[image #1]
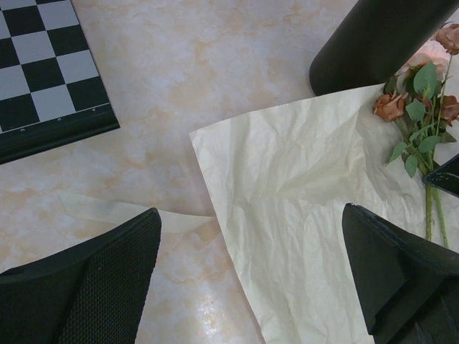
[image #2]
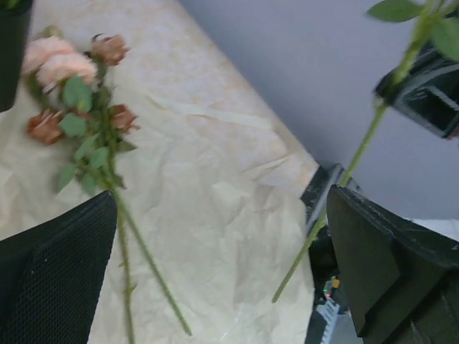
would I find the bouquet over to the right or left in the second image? left
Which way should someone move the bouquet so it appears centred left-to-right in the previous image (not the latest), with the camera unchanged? left
